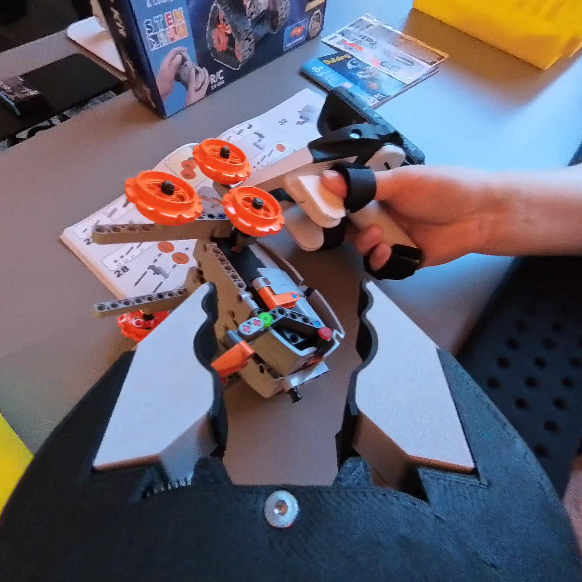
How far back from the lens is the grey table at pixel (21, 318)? Around 238 mm.
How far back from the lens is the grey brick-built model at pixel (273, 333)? Around 160 mm.
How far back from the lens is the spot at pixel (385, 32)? Around 515 mm.
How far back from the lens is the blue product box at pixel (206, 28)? Around 346 mm.
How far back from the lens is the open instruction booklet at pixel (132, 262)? Around 270 mm.
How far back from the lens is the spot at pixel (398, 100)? Around 428 mm.
